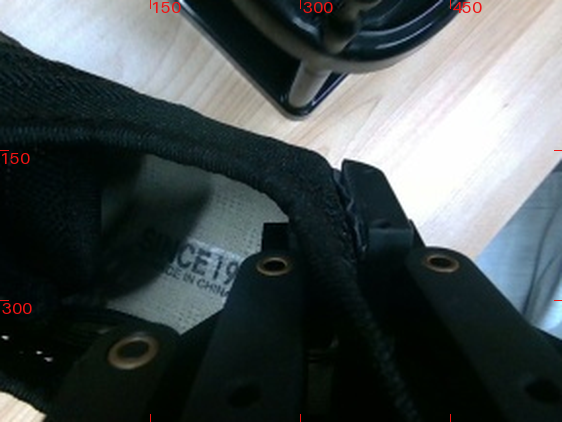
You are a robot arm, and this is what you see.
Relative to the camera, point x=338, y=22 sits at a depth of 0.147 m.
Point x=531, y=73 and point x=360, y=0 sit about 0.226 m from each other.
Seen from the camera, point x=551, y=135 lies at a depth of 0.291 m.
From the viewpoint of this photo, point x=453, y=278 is 0.073 m away.
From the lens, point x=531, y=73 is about 0.289 m away.
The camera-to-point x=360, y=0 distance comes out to 0.127 m.
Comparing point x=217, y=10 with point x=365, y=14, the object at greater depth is point x=217, y=10.
